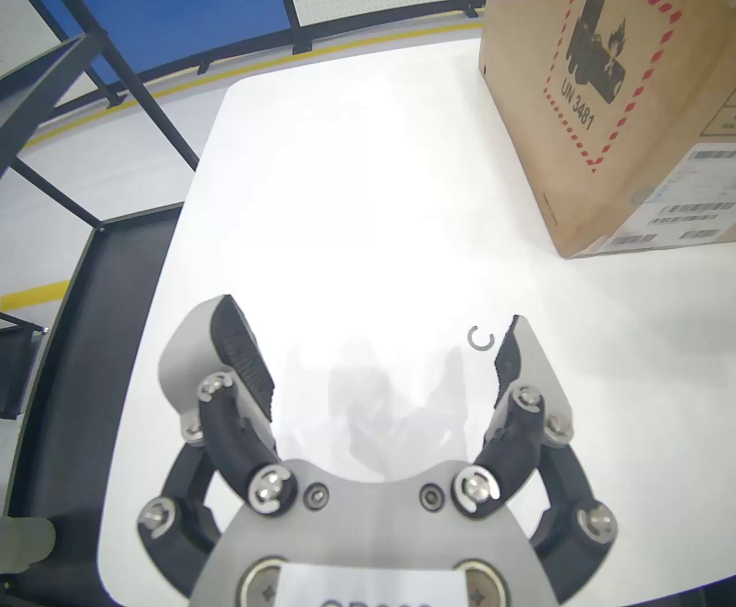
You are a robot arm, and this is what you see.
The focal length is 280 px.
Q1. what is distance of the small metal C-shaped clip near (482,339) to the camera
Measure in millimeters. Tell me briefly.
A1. The small metal C-shaped clip near (482,339) lies at roughly 191 mm from the camera.

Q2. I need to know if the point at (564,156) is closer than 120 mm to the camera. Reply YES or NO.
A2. NO

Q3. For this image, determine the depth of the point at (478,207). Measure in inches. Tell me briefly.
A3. In this image, the depth of the point at (478,207) is roughly 9.5 in.

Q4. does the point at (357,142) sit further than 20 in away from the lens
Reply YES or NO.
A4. NO

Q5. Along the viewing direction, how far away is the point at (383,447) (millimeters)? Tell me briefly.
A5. The point at (383,447) appears at a camera distance of 168 mm.

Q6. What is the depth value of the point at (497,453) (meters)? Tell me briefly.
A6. From the viewpoint of this photo, the point at (497,453) is 0.068 m away.

